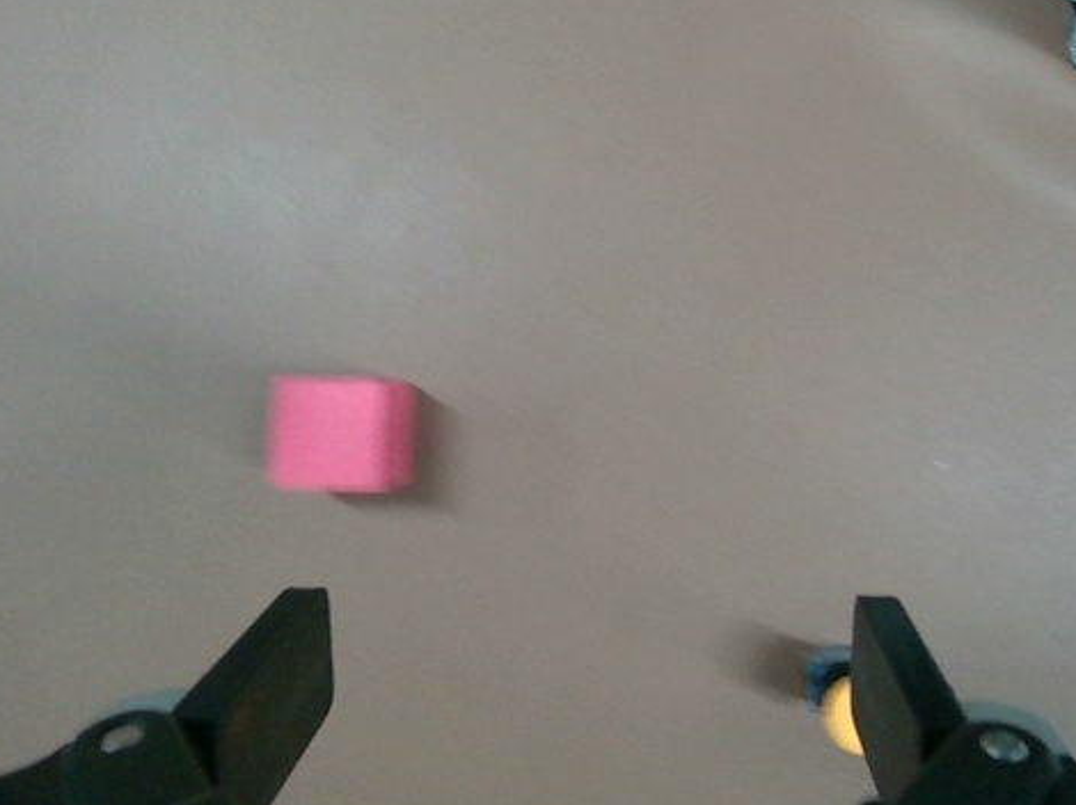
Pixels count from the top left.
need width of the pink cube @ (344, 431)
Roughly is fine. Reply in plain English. Maybe 77 mm.
